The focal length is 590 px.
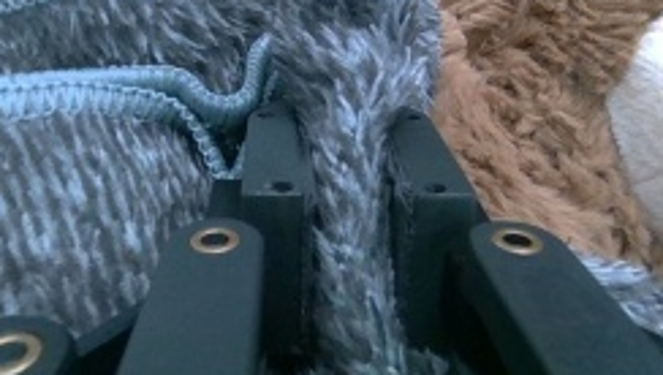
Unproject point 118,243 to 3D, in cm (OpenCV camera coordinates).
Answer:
(-3.8, 1.0, 10.4)

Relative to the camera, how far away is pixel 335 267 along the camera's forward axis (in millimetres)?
87

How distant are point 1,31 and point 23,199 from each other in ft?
0.148

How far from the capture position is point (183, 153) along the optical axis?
118 mm

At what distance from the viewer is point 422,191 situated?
85mm

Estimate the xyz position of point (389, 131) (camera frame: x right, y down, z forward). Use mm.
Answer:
(10, -10, 103)

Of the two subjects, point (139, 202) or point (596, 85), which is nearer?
point (139, 202)

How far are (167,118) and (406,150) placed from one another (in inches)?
2.10

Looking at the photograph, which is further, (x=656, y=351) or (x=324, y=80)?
(x=324, y=80)

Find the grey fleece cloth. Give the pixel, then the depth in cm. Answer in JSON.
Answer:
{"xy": [61, 175], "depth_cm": 10.8}

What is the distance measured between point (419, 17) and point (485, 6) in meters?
0.068

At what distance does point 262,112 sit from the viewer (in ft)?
0.364

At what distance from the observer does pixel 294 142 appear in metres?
0.098

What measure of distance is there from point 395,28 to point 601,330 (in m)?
0.066

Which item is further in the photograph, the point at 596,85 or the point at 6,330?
the point at 596,85

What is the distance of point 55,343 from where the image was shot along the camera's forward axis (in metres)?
0.061

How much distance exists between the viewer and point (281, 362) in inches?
3.55

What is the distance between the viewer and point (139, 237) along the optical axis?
10.5cm
